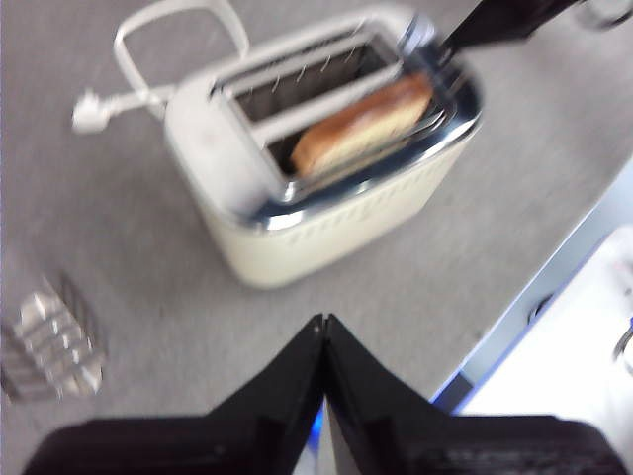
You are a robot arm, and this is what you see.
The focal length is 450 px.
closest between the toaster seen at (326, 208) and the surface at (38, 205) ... The toaster seen at (326, 208).
